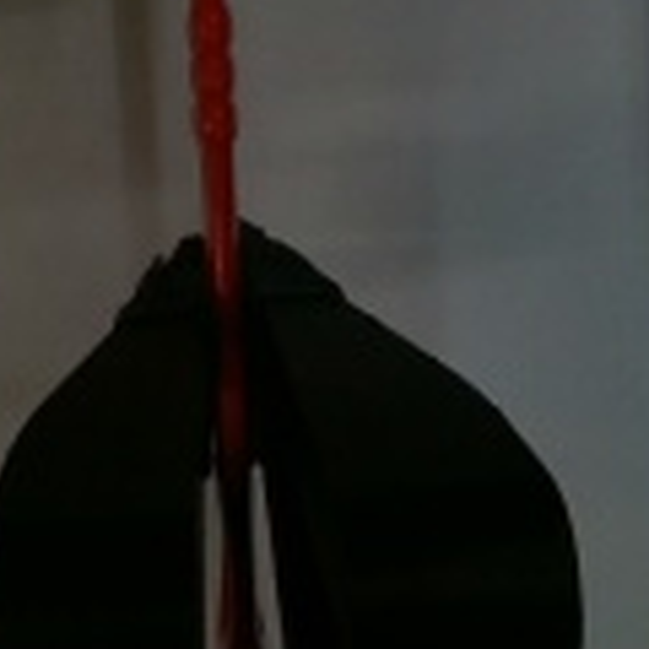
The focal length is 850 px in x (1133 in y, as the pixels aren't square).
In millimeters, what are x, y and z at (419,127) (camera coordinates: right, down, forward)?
(21, -34, 196)

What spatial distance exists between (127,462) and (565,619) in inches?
1.57

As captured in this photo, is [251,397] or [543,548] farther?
[251,397]

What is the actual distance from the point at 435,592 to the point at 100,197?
0.462 feet

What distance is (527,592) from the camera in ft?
0.257

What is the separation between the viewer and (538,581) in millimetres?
79

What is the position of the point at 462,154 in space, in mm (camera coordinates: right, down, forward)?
(31, -29, 197)

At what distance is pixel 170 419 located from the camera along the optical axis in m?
0.087

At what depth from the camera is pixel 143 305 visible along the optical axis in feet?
0.358

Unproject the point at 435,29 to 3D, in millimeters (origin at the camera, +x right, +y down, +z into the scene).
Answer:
(25, -50, 192)

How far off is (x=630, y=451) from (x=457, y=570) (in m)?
0.147

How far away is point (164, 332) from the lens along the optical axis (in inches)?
4.04

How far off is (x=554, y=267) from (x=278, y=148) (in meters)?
0.066

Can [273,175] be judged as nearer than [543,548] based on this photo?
No

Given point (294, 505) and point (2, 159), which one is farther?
point (2, 159)

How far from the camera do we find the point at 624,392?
209 mm

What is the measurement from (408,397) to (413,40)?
0.115 meters

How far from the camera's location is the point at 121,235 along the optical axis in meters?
0.199

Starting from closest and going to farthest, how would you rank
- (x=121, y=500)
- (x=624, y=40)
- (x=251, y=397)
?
(x=121, y=500) → (x=251, y=397) → (x=624, y=40)

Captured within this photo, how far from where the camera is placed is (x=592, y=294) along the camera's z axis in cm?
20.5

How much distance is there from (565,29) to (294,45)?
5.9 cm

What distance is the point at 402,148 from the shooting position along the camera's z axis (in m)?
0.197

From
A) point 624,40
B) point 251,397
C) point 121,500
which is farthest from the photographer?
point 624,40
